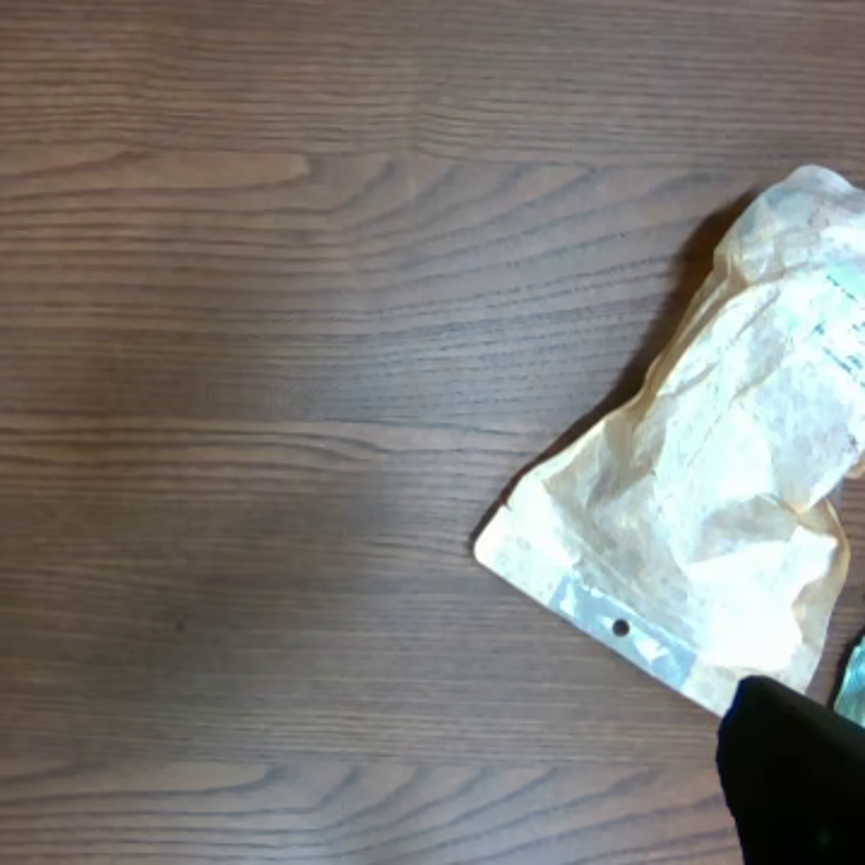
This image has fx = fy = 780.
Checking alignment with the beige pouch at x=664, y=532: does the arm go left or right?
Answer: right
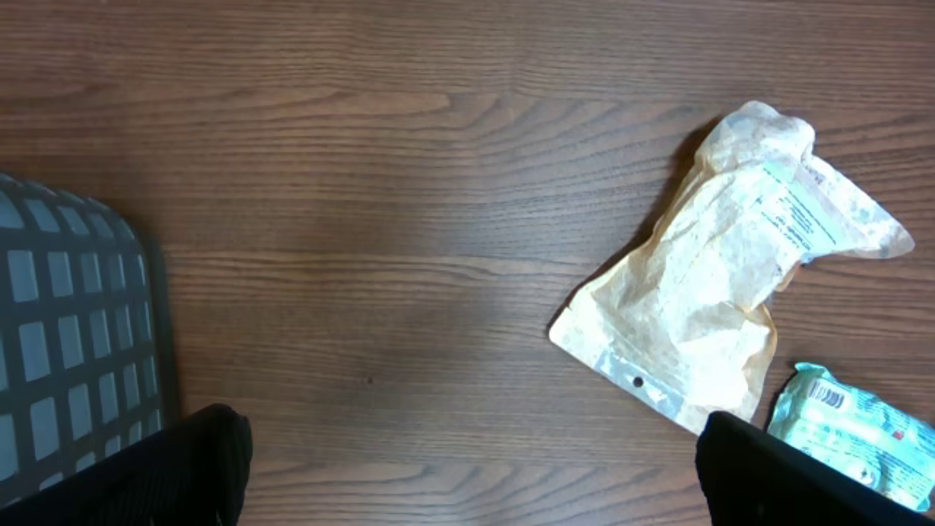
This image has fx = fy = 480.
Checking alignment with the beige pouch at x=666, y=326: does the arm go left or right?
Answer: right
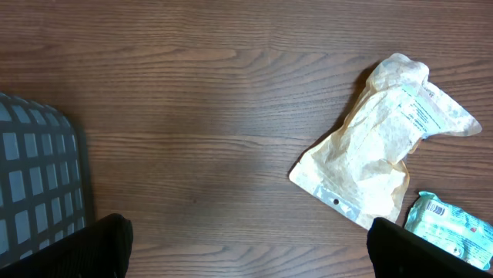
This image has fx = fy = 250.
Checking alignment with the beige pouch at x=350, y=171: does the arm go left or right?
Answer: right
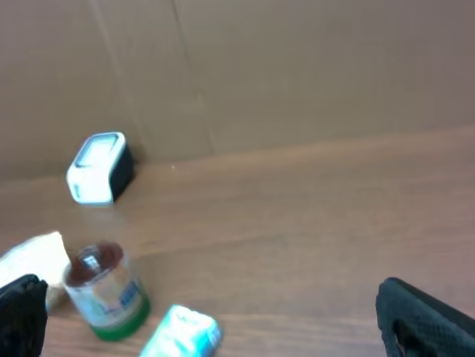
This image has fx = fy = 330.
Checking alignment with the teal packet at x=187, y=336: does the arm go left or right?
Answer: left
